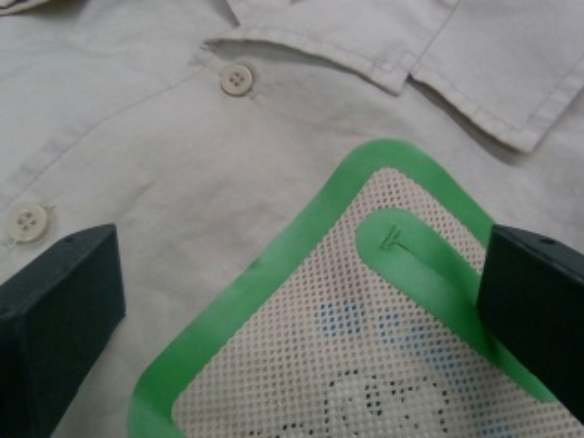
**I need to know which is nearer the camera, point <37, 263> or point <415, 41>.**
point <37, 263>

**I need to know which is nearer the camera, point <495, 66> or point <479, 322>.**
point <479, 322>

**If you measured straight from point <495, 66> to point <79, 44> with a ruler, what would you get? Round it.**
15 centimetres

**What is the distance between the camera and point <499, 126>? Round it.**
13 centimetres

**Distance of point <407, 66> from the lens? Round it.**
14 centimetres

**Please verify whether the lens is less than 10 centimetres from point <79, 44>.**
no

**Judging from the image, how far is point <407, 66> from point <499, 126>? Round it.**
4 centimetres

**What's the length of the vector from point <415, 41> to point <37, 263>? Round it.**
14 centimetres

